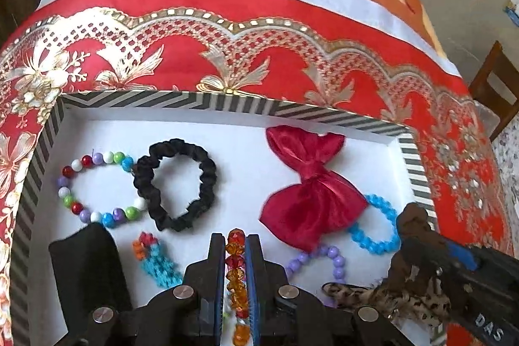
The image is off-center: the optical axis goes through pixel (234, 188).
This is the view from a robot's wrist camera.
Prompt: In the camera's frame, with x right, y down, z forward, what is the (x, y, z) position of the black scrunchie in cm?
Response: (-6.2, -0.8, 17.5)

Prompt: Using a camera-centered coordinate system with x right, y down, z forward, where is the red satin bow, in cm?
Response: (6.5, 1.7, 18.1)

